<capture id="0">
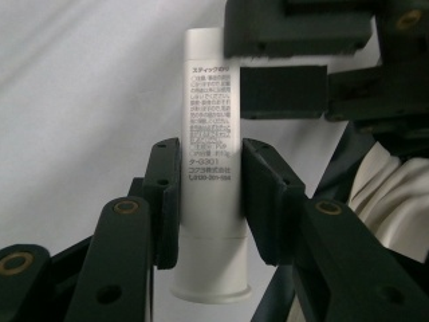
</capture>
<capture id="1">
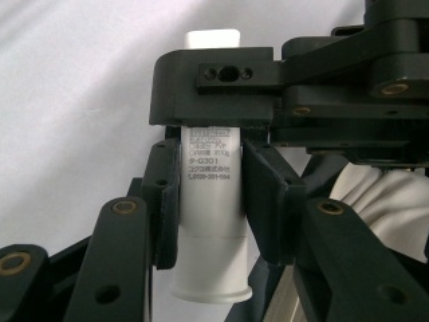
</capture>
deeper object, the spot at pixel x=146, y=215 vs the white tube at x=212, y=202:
The white tube at x=212, y=202
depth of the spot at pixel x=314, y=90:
8 centimeters
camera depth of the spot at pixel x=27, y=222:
11 centimeters
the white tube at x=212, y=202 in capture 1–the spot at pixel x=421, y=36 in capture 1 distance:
6 centimeters
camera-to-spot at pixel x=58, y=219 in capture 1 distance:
12 centimeters
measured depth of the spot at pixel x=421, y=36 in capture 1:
7 centimeters
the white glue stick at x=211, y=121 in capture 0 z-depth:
9 centimeters
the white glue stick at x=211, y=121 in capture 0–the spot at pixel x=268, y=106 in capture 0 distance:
4 centimeters
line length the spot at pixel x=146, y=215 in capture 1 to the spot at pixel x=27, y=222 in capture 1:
7 centimeters
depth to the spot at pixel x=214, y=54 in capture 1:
8 centimeters
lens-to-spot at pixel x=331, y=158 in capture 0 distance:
23 centimeters
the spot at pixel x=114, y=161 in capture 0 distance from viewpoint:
13 centimeters
